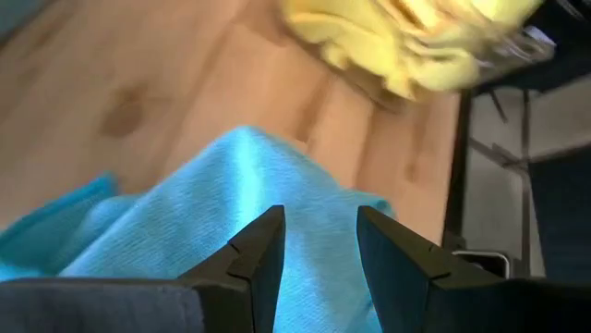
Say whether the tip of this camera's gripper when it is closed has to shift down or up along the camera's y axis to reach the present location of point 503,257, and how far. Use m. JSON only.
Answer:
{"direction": "down", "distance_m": 0.042}

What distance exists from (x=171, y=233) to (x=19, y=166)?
0.082 m

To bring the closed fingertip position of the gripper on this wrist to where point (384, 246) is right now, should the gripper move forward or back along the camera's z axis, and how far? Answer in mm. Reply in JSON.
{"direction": "back", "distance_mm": 29}

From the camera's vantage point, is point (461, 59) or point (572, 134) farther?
point (572, 134)

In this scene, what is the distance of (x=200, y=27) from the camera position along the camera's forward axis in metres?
0.205

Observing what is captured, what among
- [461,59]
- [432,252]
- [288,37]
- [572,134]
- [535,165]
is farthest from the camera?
[572,134]

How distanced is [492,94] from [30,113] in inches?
85.51

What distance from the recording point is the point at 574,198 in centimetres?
143.7

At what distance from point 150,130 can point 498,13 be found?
0.696 ft

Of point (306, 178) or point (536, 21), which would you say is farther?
point (536, 21)

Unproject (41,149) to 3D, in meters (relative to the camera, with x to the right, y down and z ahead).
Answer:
(-0.132, -0.010, 0.152)

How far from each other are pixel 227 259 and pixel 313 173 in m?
0.108

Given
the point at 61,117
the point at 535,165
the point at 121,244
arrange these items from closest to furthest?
the point at 121,244
the point at 61,117
the point at 535,165

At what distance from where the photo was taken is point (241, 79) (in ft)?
0.685

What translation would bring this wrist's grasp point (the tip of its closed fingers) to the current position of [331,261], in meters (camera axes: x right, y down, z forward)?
(0.009, 0.033, 0.059)

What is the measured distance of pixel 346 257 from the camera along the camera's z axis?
0.582 feet

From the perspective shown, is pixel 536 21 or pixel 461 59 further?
pixel 536 21

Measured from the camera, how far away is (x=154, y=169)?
6.78 inches

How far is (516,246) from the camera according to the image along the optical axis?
1.600 metres

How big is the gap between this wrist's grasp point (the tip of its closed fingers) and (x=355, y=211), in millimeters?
79

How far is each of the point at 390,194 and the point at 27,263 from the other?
0.222 meters

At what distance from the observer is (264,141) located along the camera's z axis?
16.0cm

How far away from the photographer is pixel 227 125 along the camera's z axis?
7.74 inches

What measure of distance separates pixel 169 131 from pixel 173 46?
5.9 centimetres

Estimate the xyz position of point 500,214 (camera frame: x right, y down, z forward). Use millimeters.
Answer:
(1098, 242, 1602)

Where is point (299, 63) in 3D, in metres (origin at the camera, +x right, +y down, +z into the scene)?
(0.001, -0.082, 0.232)

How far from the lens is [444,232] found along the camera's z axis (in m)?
0.255
